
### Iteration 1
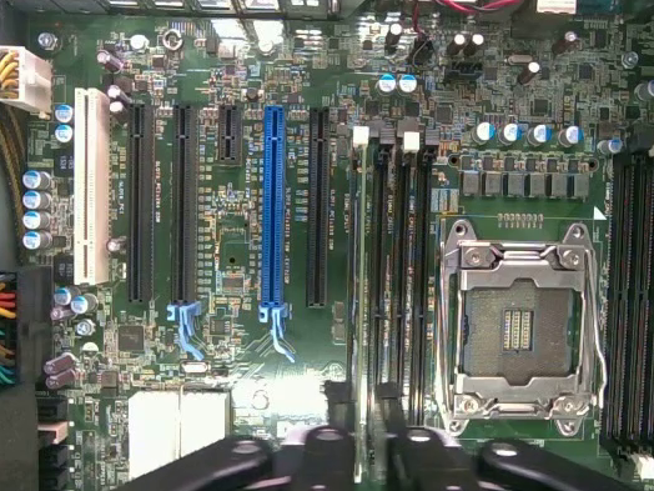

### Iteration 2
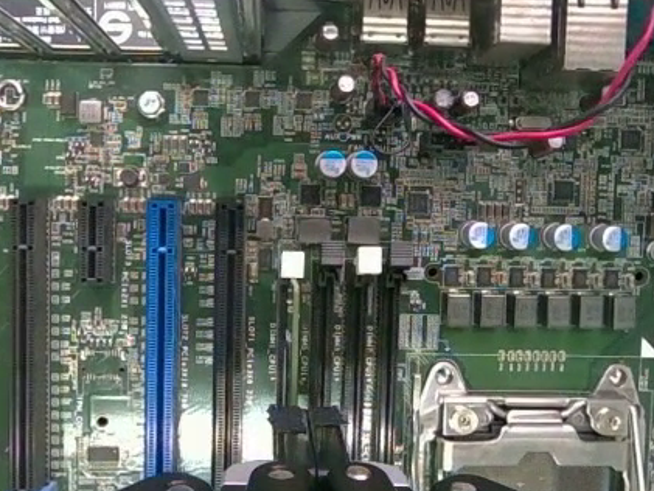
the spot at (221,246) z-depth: 18.3 centimeters
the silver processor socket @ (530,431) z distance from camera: 19.4 centimeters
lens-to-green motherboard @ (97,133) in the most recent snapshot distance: 18.3 centimeters
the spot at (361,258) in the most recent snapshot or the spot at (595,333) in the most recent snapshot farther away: The spot at (595,333) in the most recent snapshot
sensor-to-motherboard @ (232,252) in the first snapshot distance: 23.2 centimeters
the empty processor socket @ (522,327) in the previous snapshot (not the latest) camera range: 23.0 centimeters
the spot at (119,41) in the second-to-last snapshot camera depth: 22.8 centimeters
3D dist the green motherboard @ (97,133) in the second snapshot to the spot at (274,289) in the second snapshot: 7.3 centimeters
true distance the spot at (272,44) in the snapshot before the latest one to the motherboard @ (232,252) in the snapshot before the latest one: 9.8 centimeters
